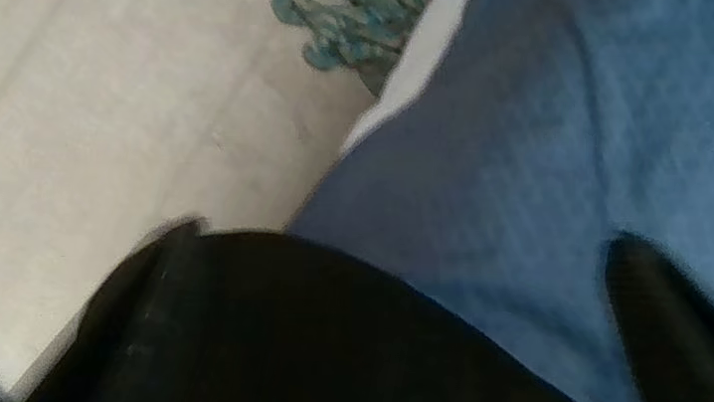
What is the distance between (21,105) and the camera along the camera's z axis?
2.396ft

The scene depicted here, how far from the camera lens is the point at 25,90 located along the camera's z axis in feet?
2.411

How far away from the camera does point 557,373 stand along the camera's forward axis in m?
0.209

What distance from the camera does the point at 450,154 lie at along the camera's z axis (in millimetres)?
231

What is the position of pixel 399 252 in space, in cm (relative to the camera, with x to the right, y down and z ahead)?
(1.5, 1.8, 22.4)

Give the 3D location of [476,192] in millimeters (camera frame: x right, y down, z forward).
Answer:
(40, -2, 218)

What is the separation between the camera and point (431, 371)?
209 millimetres

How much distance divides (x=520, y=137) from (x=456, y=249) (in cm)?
4.3

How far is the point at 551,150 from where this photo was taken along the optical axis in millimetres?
217

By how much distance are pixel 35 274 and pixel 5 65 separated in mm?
236

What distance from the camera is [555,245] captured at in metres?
0.212

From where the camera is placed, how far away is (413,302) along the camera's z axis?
226 millimetres
